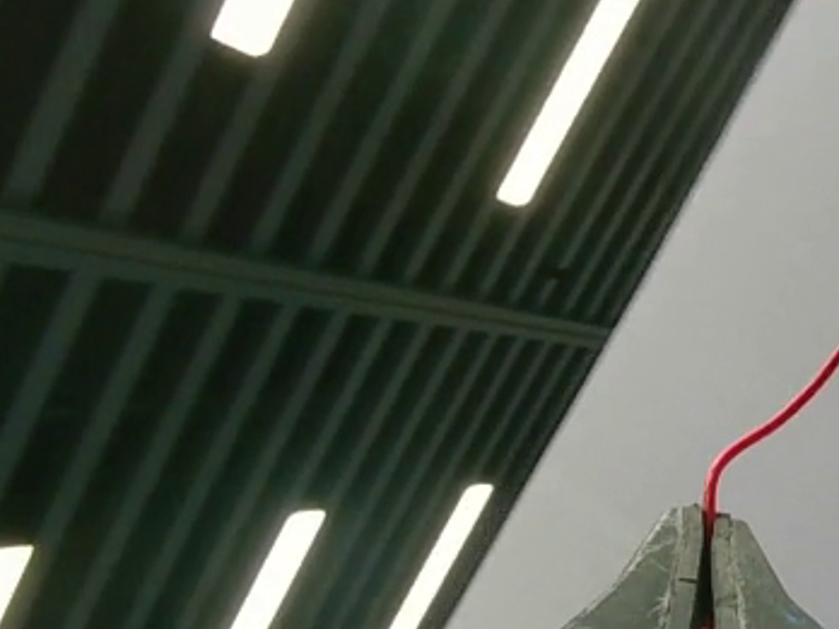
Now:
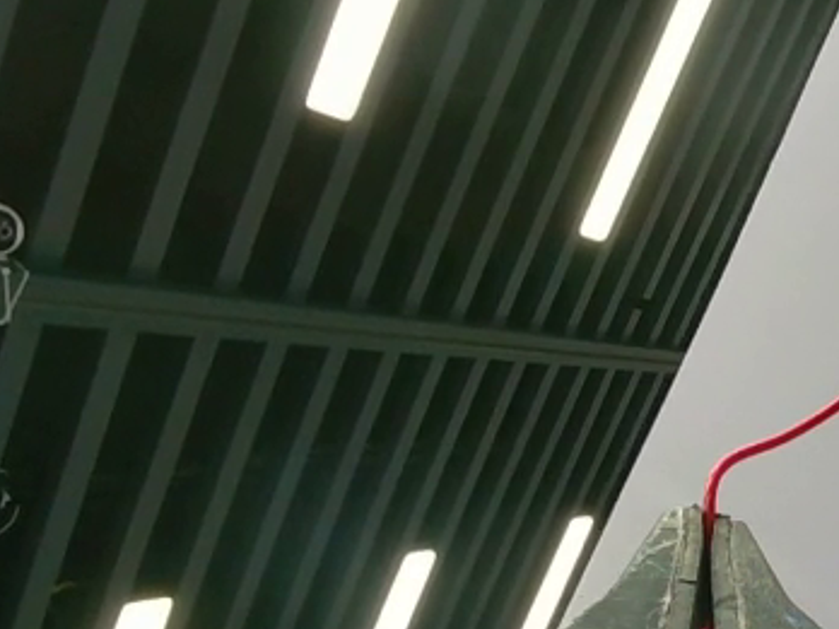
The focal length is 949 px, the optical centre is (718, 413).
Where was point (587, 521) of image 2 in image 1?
[484, 490]
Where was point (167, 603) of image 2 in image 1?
[26, 552]
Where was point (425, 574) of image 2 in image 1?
[311, 535]
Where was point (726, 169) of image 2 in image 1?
[655, 144]
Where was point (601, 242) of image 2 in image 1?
[520, 207]
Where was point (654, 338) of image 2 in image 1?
[568, 309]
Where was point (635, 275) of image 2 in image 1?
[553, 244]
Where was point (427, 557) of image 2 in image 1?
[315, 517]
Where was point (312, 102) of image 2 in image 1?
[218, 34]
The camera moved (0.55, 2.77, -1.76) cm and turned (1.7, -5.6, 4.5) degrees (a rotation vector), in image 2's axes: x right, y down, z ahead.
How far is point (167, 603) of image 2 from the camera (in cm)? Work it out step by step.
Same point in image 1: (26, 552)
Lens distortion: too large to triangulate
Depth by eye ≈ 178.7 cm
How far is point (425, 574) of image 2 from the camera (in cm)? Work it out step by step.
Same point in image 1: (311, 535)
Lens distortion: small
Without the rotation = (311, 535) rotated by (-1.7, 5.6, -4.5) degrees = (426, 586)
Parallax in y = 586 − 574 = 12 px
Pixels from centre = 586 − 413 = 173 px
Depth = (focal length × move down − pixels from centre × move ahead) ÷ parallax = (949 × 2.77 − 173 × (-1.76)) ÷ 12 = (2628.73 − (-304.48)) ÷ 12 = 2933.21 ÷ 12 = 244.4 cm
